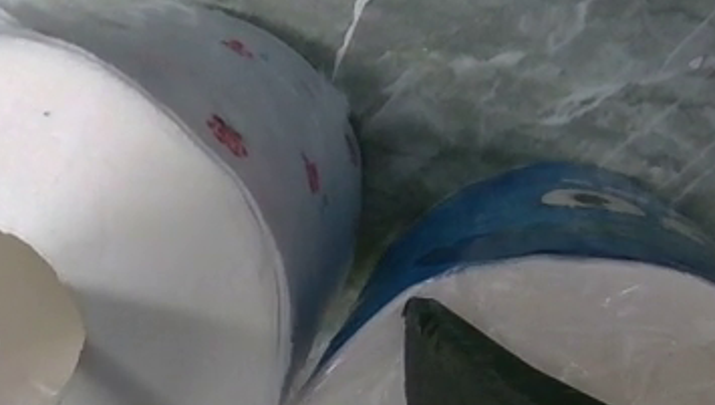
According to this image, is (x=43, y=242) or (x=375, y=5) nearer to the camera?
(x=43, y=242)

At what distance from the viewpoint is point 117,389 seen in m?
0.15

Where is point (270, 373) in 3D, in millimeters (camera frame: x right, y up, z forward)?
(-15, -29, 145)

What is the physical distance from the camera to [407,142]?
24.9cm

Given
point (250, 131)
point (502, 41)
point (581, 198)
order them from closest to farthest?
point (250, 131) < point (581, 198) < point (502, 41)

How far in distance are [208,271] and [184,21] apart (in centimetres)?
7.9

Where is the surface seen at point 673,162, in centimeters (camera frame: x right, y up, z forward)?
(8.1, 1.0, 24.2)

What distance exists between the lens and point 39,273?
0.496 feet

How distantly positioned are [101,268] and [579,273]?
7.9cm

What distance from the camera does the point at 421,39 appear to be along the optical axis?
24.2 centimetres

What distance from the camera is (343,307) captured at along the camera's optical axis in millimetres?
261

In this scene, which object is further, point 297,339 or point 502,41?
point 502,41

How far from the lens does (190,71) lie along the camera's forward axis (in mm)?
159

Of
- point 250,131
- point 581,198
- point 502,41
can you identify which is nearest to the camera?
point 250,131

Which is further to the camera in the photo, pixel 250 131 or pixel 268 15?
pixel 268 15

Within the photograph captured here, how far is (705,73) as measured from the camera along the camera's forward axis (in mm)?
235

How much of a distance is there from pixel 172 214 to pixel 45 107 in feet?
0.09

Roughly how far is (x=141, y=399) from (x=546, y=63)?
0.14m

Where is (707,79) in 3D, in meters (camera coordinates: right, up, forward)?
(0.087, 0.031, 0.236)

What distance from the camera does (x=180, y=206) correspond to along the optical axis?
0.14 m

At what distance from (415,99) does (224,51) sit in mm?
74

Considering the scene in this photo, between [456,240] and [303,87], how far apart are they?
0.198 feet

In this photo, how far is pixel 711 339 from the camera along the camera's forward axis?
0.477ft
